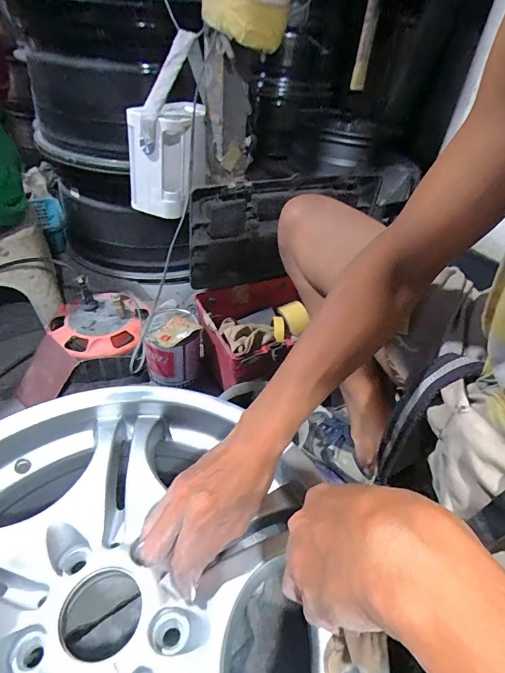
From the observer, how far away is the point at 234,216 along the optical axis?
700 mm

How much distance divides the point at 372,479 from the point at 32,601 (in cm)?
44.9

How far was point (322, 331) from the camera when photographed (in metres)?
0.39

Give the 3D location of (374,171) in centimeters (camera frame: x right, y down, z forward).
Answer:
(43.7, -59.3, 137.3)

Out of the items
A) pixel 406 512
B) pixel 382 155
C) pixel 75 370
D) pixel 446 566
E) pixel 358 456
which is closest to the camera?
pixel 446 566

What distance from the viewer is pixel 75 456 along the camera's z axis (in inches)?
18.69

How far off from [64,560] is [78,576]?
0.03 metres

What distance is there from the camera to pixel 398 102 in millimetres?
1313

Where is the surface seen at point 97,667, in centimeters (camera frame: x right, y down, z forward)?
(-12.3, 26.2, 30.3)

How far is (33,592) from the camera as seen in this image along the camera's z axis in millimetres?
351

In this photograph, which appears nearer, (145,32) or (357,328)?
(357,328)

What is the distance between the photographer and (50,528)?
1.223ft

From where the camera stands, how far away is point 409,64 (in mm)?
1249

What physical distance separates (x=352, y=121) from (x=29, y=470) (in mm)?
1277

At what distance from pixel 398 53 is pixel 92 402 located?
139.9cm

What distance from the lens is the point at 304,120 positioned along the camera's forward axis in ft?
3.66

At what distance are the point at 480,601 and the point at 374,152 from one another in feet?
4.75

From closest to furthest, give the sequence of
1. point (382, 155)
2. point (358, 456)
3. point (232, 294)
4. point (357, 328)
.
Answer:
point (357, 328), point (358, 456), point (232, 294), point (382, 155)

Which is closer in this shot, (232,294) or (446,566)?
(446,566)

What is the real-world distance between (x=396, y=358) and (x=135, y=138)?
0.50 m

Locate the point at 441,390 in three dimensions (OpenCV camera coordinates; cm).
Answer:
(19.1, 5.4, 38.6)

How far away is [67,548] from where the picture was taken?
1.231ft
